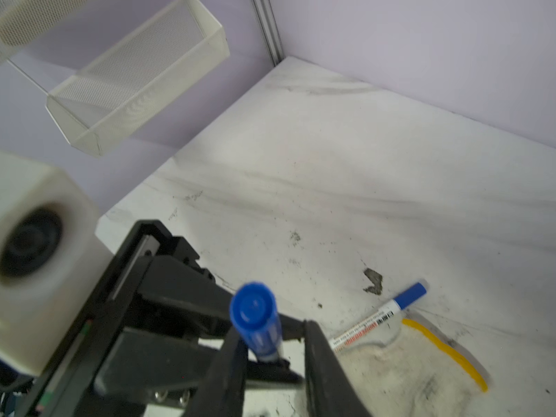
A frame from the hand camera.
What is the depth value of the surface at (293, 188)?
411 mm
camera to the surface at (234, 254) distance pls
387 mm
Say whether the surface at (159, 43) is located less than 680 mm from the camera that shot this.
Yes
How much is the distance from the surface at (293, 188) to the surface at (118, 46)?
428 mm
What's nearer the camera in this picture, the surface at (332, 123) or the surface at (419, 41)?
The surface at (419, 41)
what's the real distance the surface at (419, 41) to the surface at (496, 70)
106 mm
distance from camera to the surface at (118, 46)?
439 mm
